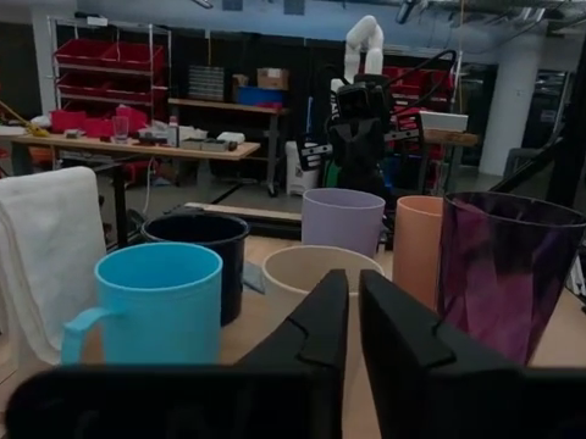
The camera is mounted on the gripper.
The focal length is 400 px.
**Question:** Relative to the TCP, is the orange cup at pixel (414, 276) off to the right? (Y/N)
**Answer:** Y

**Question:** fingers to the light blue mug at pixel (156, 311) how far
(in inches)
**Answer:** Distance is 7.6 inches.

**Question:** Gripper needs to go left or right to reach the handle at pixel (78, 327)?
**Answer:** For the handle at pixel (78, 327), it's left.

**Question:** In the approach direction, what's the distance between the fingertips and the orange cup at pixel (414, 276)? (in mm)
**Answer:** 231 millimetres or so.

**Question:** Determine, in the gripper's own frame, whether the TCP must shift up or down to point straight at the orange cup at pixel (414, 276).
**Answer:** It's down.

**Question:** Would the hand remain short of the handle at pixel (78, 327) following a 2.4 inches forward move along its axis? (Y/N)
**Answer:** Y

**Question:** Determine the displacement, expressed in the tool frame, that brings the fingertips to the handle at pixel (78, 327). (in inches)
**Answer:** You'd move 6.0 inches to the left, 3.1 inches down and 3.8 inches forward.

